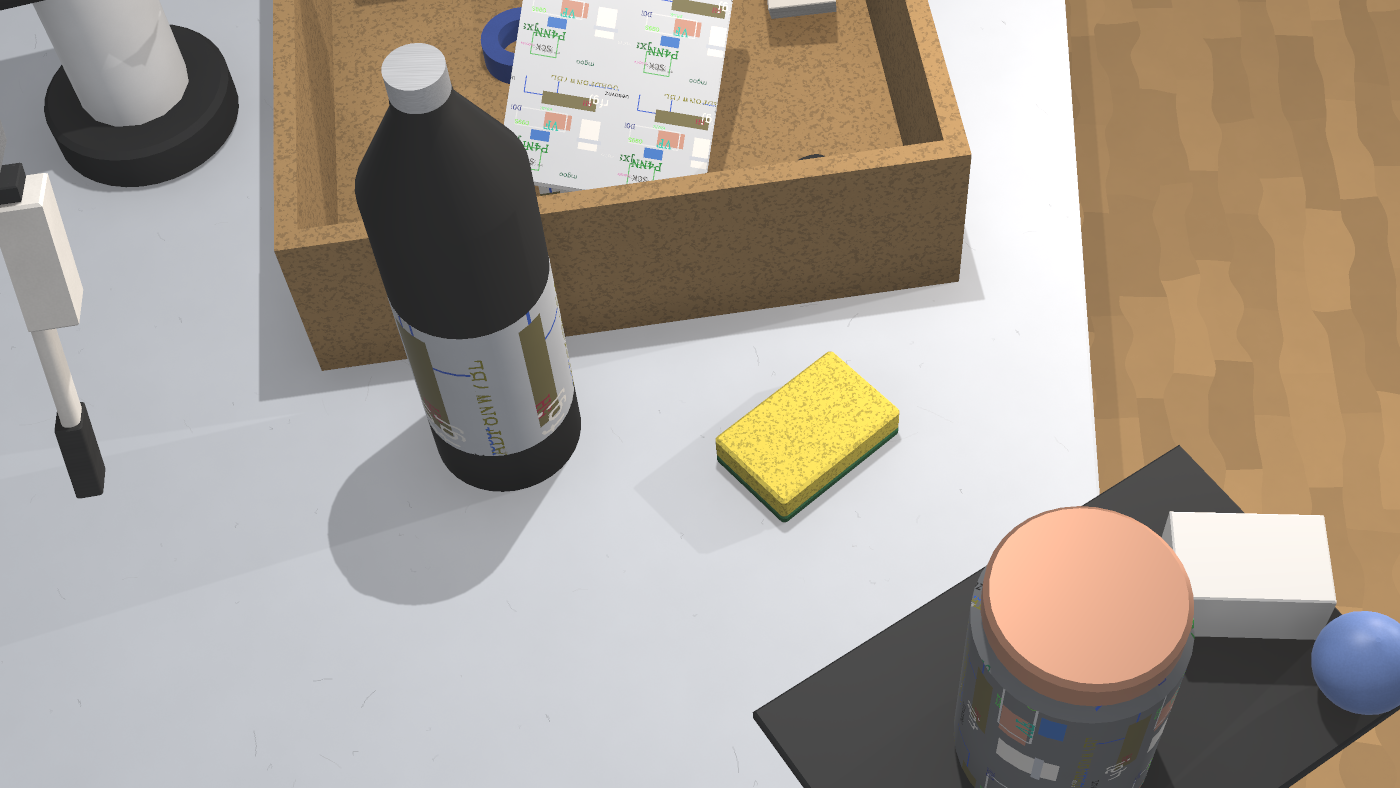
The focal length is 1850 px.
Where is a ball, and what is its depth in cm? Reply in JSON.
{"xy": [1359, 662], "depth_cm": 69.9}
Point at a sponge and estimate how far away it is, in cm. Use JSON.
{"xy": [807, 436], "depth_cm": 107.1}
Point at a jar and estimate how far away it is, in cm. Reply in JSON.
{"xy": [1072, 653], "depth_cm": 61.1}
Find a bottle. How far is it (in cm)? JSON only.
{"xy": [468, 278], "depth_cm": 92.1}
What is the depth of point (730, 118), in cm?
123.9
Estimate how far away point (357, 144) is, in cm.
124.5
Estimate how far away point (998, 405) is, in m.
1.10
